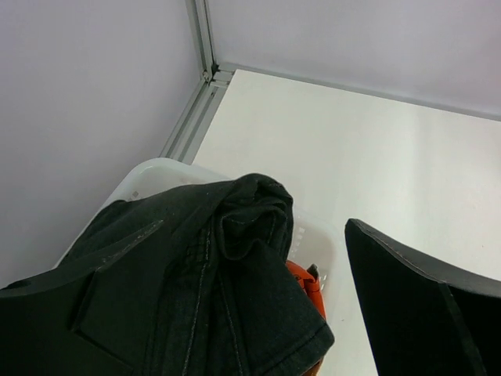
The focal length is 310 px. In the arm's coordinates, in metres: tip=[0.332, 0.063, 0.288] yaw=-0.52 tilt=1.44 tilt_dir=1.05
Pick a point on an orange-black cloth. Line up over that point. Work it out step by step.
Orange-black cloth: pixel (301, 278)
Going straight down, the gripper lands at: (256, 282)
Gap right in the image ~ 0.037 m
Gap up in the image ~ 0.008 m
Image right, in the arm's axes = (cos(yaw), sin(yaw)) = (cos(-0.52), sin(-0.52)) = (0.868, -0.497)
Image up, in the arm's axes = (-sin(yaw), cos(yaw)) = (0.497, 0.868)
Move = gap right * image right + gap up * image up = 0.037 * (0.868, -0.497) + 0.008 * (0.497, 0.868) = (0.036, -0.011) m
New position = tip + move = (0.332, 0.063) + (0.036, -0.011) = (0.368, 0.052) m
Distance to move = sqrt(0.036**2 + (-0.011)**2) = 0.038 m
Lined up to begin with (within 0.02 m)? 0.038 >= 0.02, so no
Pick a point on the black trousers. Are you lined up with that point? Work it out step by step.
Black trousers: pixel (196, 298)
Going straight down, the gripper lands at: (256, 282)
Gap right in the image ~ -0.044 m
Gap up in the image ~ -0.014 m
Image right, in the arm's axes = (cos(yaw), sin(yaw)) = (cos(-0.52), sin(-0.52)) = (0.868, -0.497)
Image up, in the arm's axes = (-sin(yaw), cos(yaw)) = (0.497, 0.868)
Move = gap right * image right + gap up * image up = -0.044 * (0.868, -0.497) + (-0.014) * (0.497, 0.868) = (-0.045, 0.010) m
New position = tip + move = (0.332, 0.063) + (-0.045, 0.010) = (0.287, 0.073) m
Distance to move = sqrt((-0.045)**2 + 0.010**2) = 0.046 m
Lined up (within 0.02 m)? 0.046 >= 0.02, so no
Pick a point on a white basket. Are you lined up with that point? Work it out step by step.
White basket: pixel (156, 168)
Going straight down, the gripper lands at: (256, 282)
Gap right in the image ~ -0.120 m
Gap up in the image ~ 0.151 m
Image right, in the arm's axes = (cos(yaw), sin(yaw)) = (cos(-0.52), sin(-0.52)) = (0.868, -0.497)
Image up, in the arm's axes = (-sin(yaw), cos(yaw)) = (0.497, 0.868)
Move = gap right * image right + gap up * image up = -0.120 * (0.868, -0.497) + 0.151 * (0.497, 0.868) = (-0.029, 0.191) m
New position = tip + move = (0.332, 0.063) + (-0.029, 0.191) = (0.303, 0.254) m
Distance to move = sqrt((-0.029)**2 + 0.191**2) = 0.193 m
Lined up (within 0.02 m)? 0.193 >= 0.02, so no
